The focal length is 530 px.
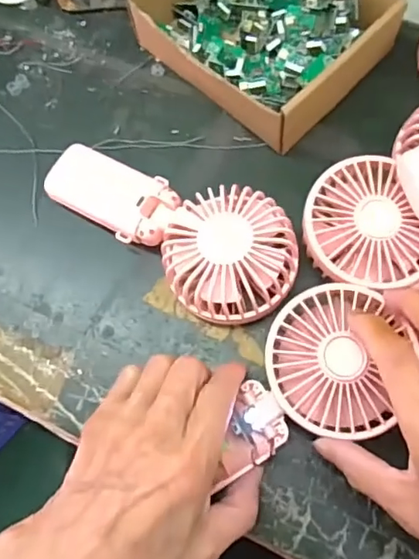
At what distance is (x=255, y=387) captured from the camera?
32.7 cm

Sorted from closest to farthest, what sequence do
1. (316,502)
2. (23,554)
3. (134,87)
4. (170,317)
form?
(23,554) < (316,502) < (170,317) < (134,87)

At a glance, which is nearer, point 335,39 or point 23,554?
point 23,554

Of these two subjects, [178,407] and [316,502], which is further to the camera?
[316,502]

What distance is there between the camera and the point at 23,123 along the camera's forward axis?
41.8 cm

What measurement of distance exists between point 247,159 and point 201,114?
0.178 ft

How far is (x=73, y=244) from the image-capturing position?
15.31 inches

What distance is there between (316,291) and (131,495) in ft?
0.497

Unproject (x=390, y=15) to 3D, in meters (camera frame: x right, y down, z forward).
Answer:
(0.131, -0.191, 0.365)

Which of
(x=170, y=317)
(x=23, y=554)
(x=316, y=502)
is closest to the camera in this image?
(x=23, y=554)

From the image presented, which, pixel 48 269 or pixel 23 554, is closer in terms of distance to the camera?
pixel 23 554

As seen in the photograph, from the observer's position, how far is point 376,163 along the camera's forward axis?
335mm

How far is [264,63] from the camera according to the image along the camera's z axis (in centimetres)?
39.7

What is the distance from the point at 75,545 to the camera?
0.875ft

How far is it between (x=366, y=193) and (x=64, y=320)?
21.9 centimetres

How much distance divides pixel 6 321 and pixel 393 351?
0.253 metres

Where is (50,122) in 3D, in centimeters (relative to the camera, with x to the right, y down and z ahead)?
(-12.6, -12.5, 41.7)

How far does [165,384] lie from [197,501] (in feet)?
0.203

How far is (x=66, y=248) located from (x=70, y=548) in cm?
19.9

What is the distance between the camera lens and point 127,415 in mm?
289

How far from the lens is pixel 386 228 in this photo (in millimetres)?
323

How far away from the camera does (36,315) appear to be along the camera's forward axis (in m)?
0.369

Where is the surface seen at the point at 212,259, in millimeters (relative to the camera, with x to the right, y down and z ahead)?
(2, -13, 327)
